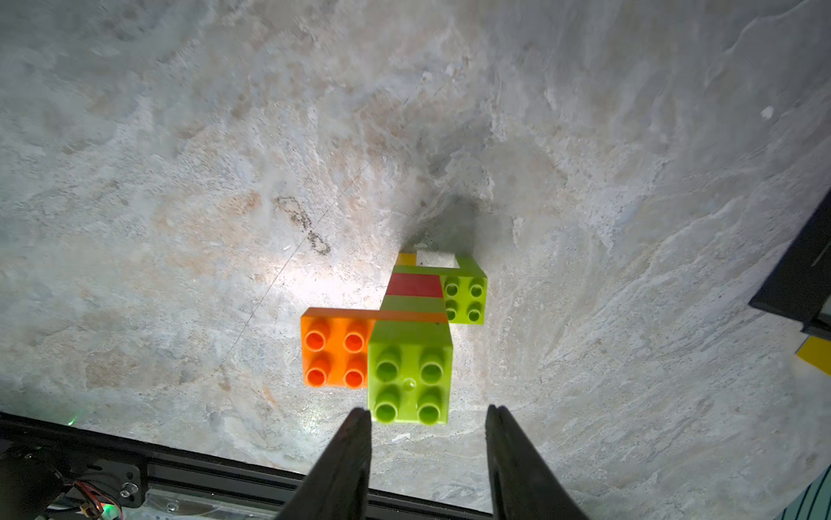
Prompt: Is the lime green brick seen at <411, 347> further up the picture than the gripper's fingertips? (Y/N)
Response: Y

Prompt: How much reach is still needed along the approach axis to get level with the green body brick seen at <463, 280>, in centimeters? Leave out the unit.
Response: 11.3

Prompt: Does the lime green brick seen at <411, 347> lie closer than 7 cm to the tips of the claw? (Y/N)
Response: Y

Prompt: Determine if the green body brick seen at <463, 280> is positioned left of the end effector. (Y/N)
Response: N

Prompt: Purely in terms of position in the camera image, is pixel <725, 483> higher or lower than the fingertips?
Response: lower

